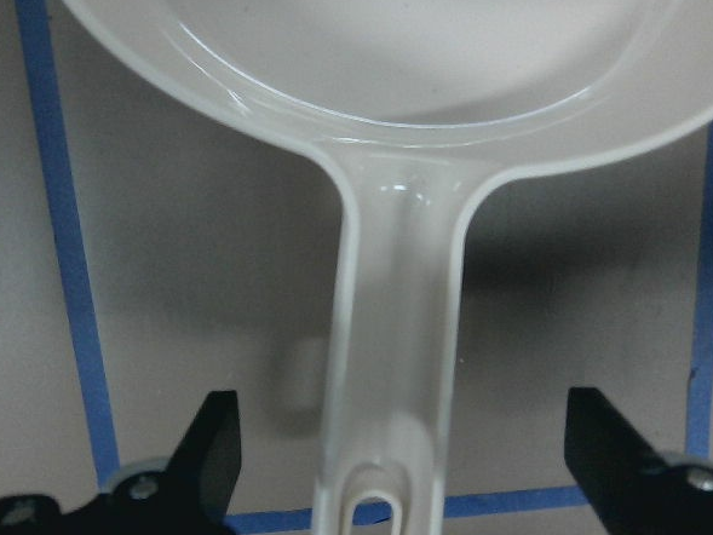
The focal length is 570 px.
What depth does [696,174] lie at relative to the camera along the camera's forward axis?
20.9 cm

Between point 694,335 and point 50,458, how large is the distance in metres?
0.257

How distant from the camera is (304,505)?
23.1 cm

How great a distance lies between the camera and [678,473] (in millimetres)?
101

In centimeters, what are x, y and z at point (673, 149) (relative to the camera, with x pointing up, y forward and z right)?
(4.3, 20.6, 11.7)

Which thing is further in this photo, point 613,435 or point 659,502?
point 613,435

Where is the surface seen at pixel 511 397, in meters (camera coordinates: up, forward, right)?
(-0.052, 0.225, 0.062)

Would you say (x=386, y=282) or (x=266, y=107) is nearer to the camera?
(x=386, y=282)

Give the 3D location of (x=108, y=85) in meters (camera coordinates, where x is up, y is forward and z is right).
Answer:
(0.062, 0.193, -0.085)

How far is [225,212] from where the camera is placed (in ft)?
0.670

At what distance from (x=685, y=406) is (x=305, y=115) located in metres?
0.190

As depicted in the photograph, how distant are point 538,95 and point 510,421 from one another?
12.6 cm

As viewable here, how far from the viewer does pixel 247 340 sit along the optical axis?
0.705 ft

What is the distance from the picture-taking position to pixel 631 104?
183mm

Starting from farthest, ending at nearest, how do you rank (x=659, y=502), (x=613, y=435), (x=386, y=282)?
(x=386, y=282), (x=613, y=435), (x=659, y=502)

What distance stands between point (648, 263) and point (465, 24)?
0.370ft

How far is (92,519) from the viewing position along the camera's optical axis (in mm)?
98

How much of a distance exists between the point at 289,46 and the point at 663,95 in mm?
123

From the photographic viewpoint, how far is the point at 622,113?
0.595 feet

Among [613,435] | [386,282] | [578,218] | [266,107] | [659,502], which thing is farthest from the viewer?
[578,218]

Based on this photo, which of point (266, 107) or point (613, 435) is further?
point (266, 107)

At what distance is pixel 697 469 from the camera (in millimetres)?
100

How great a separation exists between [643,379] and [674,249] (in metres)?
0.053
